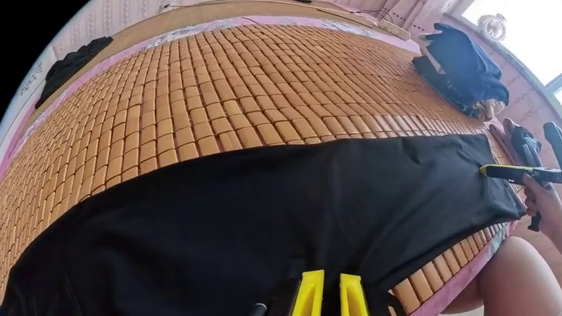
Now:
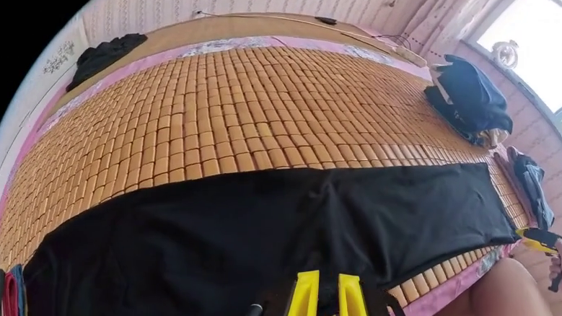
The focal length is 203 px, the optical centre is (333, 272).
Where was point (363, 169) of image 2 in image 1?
[355, 141]
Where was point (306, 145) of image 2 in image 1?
[284, 120]
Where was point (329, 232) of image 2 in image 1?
[318, 222]
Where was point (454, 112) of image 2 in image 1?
[447, 82]
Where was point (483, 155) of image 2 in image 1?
[479, 127]
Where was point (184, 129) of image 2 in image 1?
[141, 121]
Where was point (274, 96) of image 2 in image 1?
[244, 71]
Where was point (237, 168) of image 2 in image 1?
[199, 154]
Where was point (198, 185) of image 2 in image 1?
[153, 181]
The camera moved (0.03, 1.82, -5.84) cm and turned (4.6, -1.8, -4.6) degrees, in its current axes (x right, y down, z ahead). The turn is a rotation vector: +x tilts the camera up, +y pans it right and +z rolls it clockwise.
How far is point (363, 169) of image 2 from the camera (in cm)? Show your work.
Same point in image 1: (355, 141)
Lens distortion: too large to triangulate
Depth by eye ≈ 34.6 cm
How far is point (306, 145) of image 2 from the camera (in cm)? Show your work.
Same point in image 1: (284, 120)
Lens distortion: too large to triangulate
Depth by eye ≈ 33.0 cm
